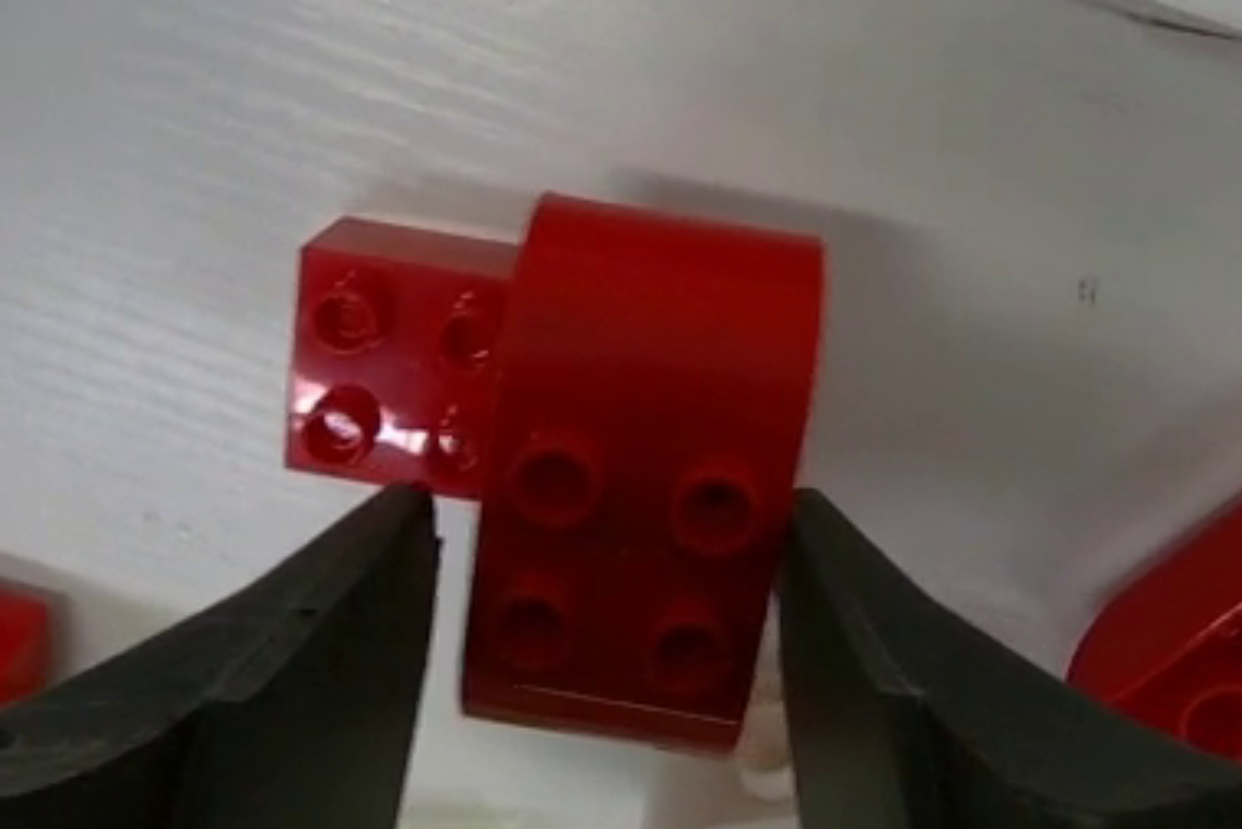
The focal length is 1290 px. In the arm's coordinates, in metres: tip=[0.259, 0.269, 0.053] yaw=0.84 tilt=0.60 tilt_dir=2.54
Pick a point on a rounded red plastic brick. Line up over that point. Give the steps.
Rounded red plastic brick: at (640, 434)
Spot straight below the gripper: (601, 516)
Offset right in the image ≈ 0.005 m
Offset up in the image ≈ 0.014 m
Image right, in the arm's axes = (cos(yaw), sin(yaw)) = (cos(0.84), sin(0.84)) = (0.667, 0.745)
Image up, in the arm's axes = (-sin(yaw), cos(yaw)) = (-0.745, 0.667)
Move = offset right × image right + offset up × image up = 0.005 × (0.667, 0.745) + 0.014 × (-0.745, 0.667) = (-0.007, 0.013) m
Target = tip + move = (0.259, 0.269) + (-0.007, 0.013) = (0.252, 0.282) m
Distance to move = √((-0.007)² + 0.013²) = 0.015 m
Already lined up (within 0.02 m)? 0.015 < 0.02, so yes
